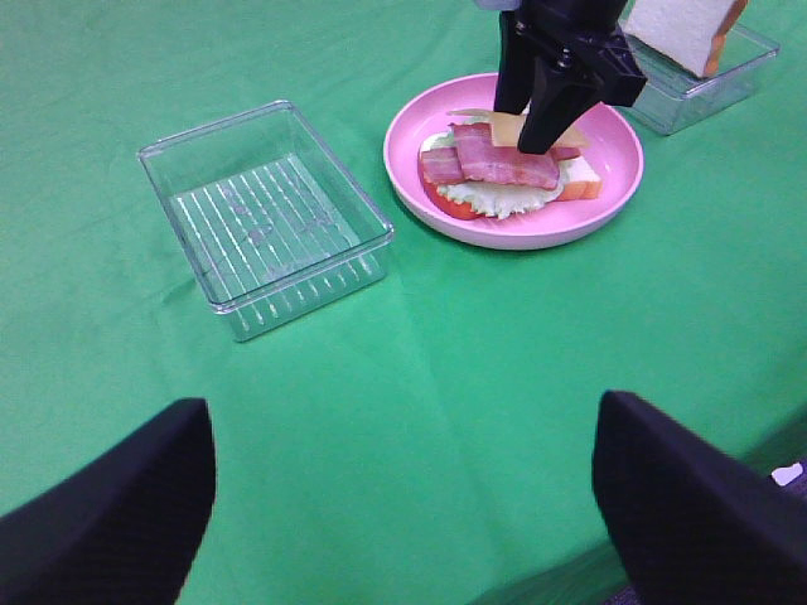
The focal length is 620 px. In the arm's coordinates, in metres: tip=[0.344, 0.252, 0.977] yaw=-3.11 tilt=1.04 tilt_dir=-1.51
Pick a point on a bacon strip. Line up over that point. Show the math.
Bacon strip: pixel (486, 163)
Spot straight below the gripper: below the picture
Error right in the picture ≈ 0.061 m
Error up in the picture ≈ 0.309 m
Picture right, in the arm's axes = (cos(yaw), sin(yaw)) = (cos(-3.11), sin(-3.11)) = (-1.000, -0.032)
Picture up, in the arm's axes = (-sin(yaw), cos(yaw)) = (0.032, -1.000)
Move = error right · picture right + error up · picture up = 0.061 · (-1.000, -0.032) + 0.309 · (0.032, -1.000) = (-0.051, -0.311) m
Target = tip + move = (0.344, 0.252) + (-0.051, -0.311) = (0.293, -0.059) m
Length of the move = √((-0.051)² + (-0.311)²) = 0.315 m
Lined up before moving (within 0.02 m)? 0.315 ≥ 0.02, so no
